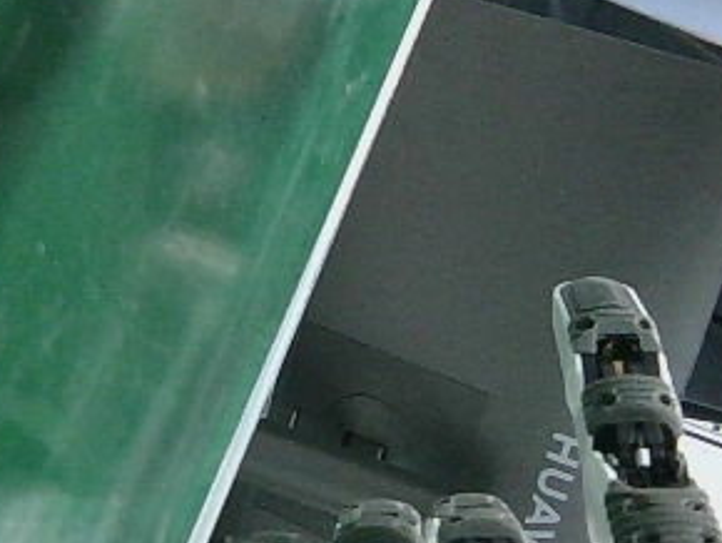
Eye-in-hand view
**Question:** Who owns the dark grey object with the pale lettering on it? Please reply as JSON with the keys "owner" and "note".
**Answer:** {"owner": null, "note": "The photo can't show who owns it."}

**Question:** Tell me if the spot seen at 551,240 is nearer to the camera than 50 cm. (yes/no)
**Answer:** no

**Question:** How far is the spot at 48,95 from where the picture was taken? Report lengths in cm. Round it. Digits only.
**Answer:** 14

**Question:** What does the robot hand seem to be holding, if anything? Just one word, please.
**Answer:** Nothing

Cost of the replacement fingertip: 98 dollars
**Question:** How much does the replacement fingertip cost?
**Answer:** 98 dollars

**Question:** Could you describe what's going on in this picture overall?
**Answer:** A smooth green surface with a pale edge fills the left side, next to a large dark grey object with light lettering. Jointed, mechanical robot fingers reach in from the bottom, with one raised on the right.

